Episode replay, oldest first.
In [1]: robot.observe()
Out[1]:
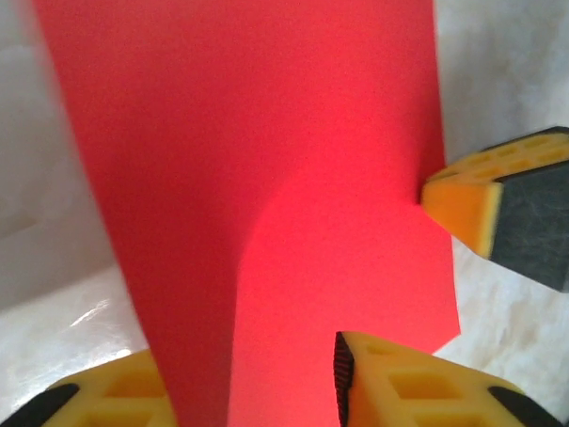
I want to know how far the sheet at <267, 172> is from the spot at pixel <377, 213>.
approximately 6.2 cm
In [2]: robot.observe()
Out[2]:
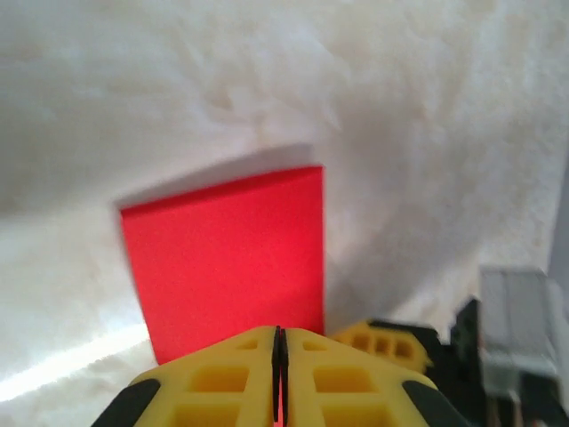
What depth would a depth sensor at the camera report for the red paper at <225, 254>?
approximately 15.6 cm
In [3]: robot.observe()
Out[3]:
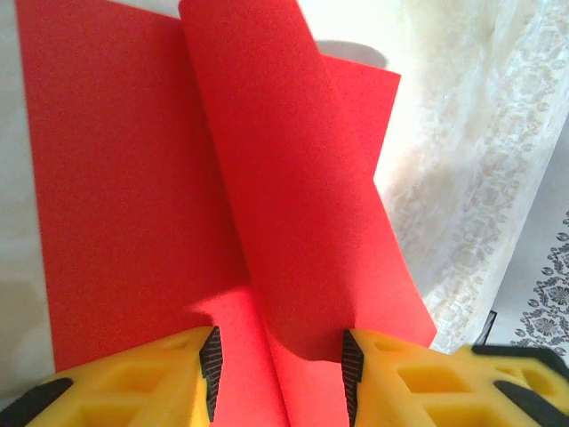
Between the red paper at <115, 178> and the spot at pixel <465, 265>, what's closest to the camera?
the red paper at <115, 178>
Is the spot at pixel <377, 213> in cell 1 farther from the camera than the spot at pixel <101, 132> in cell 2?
yes
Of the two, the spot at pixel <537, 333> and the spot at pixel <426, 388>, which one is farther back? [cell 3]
the spot at pixel <537, 333>
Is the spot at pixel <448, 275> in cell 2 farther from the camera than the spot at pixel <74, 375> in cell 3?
yes
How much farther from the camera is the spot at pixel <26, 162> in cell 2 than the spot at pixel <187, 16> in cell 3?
4.9 cm
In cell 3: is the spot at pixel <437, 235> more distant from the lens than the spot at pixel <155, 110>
yes
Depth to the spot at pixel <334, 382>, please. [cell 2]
approximately 7.2 cm
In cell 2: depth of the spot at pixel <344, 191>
approximately 20.6 cm
